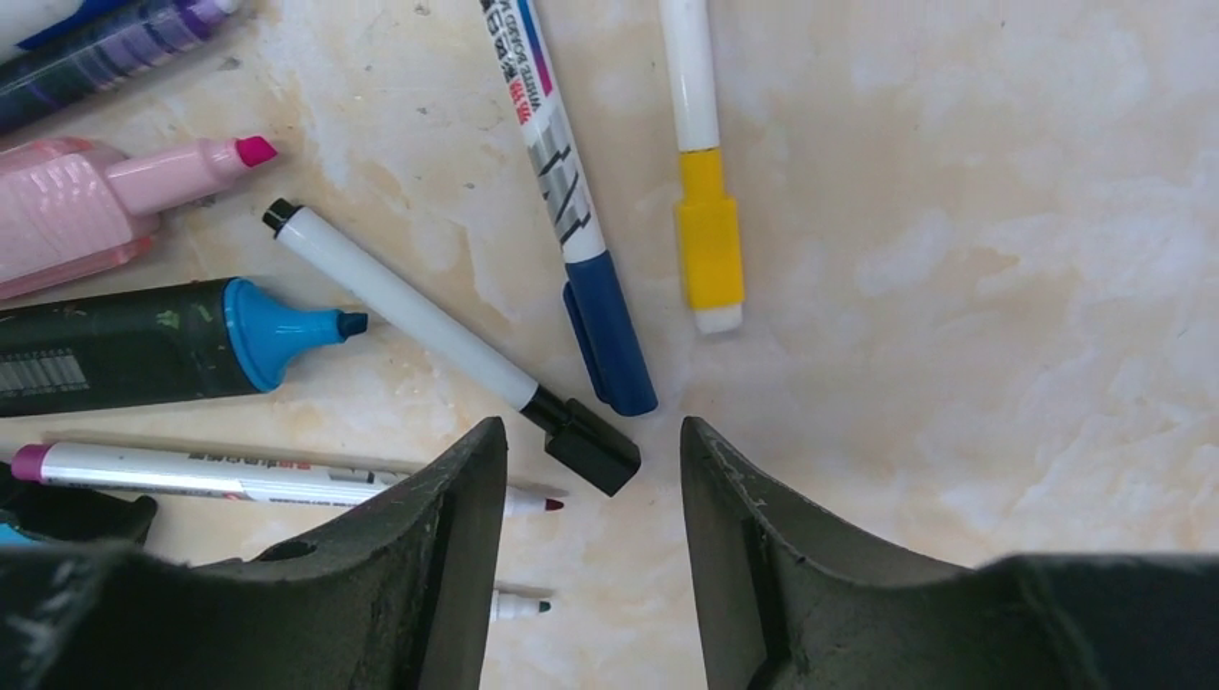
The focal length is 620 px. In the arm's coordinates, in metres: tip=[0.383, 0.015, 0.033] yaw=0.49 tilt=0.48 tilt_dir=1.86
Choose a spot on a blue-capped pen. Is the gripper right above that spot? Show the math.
Blue-capped pen: pixel (611, 338)
Spot straight below the gripper: (589, 412)
Offset right in the image ≈ 0.005 m
Offset up in the image ≈ 0.022 m
Image right, in the arm's axes = (cos(yaw), sin(yaw)) = (cos(0.49), sin(0.49)) = (0.882, 0.471)
Image up, in the arm's axes = (-sin(yaw), cos(yaw)) = (-0.471, 0.882)
Move = offset right · image right + offset up · image up = 0.005 · (0.882, 0.471) + 0.022 · (-0.471, 0.882) = (-0.006, 0.022) m
Goal = tip + move = (0.383, 0.015) + (-0.006, 0.022) = (0.377, 0.037) m
Length of the move = √((-0.006)² + 0.022²) = 0.023 m
Lined up (within 0.02 m)? 0.023 ≥ 0.02, so no
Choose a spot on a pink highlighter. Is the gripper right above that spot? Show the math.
Pink highlighter: pixel (130, 194)
Spot straight below the gripper: (589, 412)
Offset right in the image ≈ -0.093 m
Offset up in the image ≈ 0.057 m
Image right, in the arm's axes = (cos(yaw), sin(yaw)) = (cos(0.49), sin(0.49)) = (0.882, 0.471)
Image up, in the arm's axes = (-sin(yaw), cos(yaw)) = (-0.471, 0.882)
Move = offset right · image right + offset up · image up = -0.093 · (0.882, 0.471) + 0.057 · (-0.471, 0.882) = (-0.109, 0.006) m
Goal = tip + move = (0.383, 0.015) + (-0.109, 0.006) = (0.274, 0.021) m
Length of the move = √((-0.109)² + 0.006²) = 0.109 m
Lined up (within 0.02 m)? 0.109 ≥ 0.02, so no
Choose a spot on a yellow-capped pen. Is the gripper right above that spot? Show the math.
Yellow-capped pen: pixel (709, 252)
Spot straight below the gripper: (589, 412)
Offset right in the image ≈ 0.026 m
Offset up in the image ≈ 0.043 m
Image right, in the arm's axes = (cos(yaw), sin(yaw)) = (cos(0.49), sin(0.49)) = (0.882, 0.471)
Image up, in the arm's axes = (-sin(yaw), cos(yaw)) = (-0.471, 0.882)
Move = offset right · image right + offset up · image up = 0.026 · (0.882, 0.471) + 0.043 · (-0.471, 0.882) = (0.003, 0.050) m
Goal = tip + move = (0.383, 0.015) + (0.003, 0.050) = (0.386, 0.065) m
Length of the move = √(0.003² + 0.050²) = 0.050 m
Lined up (within 0.02 m)? 0.050 ≥ 0.02, so no
